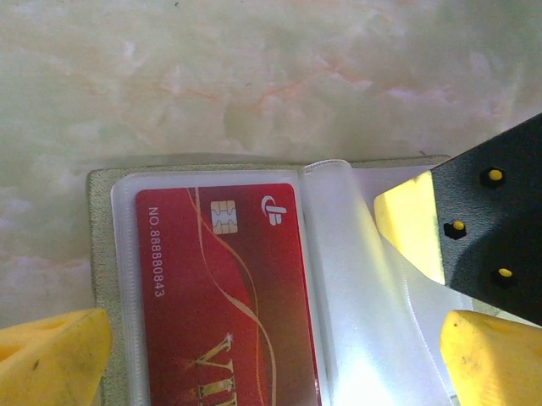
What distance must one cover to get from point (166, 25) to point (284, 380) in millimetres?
143

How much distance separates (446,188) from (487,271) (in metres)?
0.03

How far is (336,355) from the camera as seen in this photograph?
0.405 feet

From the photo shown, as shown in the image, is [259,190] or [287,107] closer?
[259,190]

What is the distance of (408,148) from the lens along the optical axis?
0.16m

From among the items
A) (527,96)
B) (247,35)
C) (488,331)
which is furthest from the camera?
(527,96)

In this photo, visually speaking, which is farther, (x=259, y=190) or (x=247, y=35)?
(x=247, y=35)

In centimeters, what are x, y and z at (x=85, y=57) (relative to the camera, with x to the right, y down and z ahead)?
(-6.9, -5.4, 12.3)

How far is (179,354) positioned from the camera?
106mm

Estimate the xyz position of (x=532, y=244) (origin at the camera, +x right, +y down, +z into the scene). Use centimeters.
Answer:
(6.6, 1.0, 8.3)

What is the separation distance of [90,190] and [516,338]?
0.425ft

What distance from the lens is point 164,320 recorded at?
106 millimetres

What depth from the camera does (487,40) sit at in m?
0.19

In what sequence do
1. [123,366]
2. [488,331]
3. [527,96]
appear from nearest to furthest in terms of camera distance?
1. [488,331]
2. [123,366]
3. [527,96]

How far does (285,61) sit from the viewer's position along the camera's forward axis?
14.7cm

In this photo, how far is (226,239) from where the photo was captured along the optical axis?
0.377ft

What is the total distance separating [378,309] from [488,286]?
0.04 m

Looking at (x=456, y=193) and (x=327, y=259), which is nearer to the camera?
(x=456, y=193)

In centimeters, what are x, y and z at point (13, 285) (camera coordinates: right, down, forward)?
(-8.3, 2.7, 10.6)

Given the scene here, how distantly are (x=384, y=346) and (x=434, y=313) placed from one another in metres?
0.04

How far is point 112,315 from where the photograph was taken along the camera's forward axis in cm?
11.2

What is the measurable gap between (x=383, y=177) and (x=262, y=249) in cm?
6.8

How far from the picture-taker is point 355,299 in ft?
0.41
